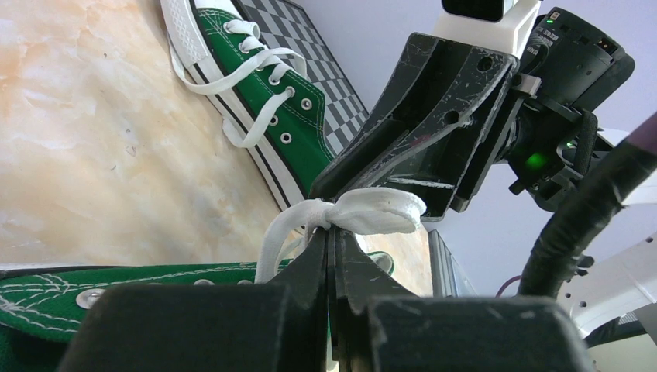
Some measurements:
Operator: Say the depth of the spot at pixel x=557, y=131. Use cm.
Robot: 26 cm.
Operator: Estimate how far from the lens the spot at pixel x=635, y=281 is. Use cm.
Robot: 39 cm.
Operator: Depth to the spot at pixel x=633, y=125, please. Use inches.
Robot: 24 in.
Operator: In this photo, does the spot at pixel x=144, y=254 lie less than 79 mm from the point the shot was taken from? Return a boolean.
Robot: False
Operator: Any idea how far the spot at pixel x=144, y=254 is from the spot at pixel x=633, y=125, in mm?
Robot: 784 mm.
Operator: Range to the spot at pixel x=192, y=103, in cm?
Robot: 26 cm.
